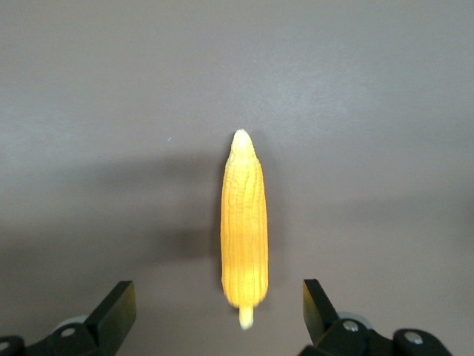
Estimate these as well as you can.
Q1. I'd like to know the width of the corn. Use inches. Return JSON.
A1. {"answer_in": 1.8}

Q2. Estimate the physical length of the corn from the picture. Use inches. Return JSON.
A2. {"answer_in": 8.2}

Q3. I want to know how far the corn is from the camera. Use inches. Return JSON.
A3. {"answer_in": 10.7}

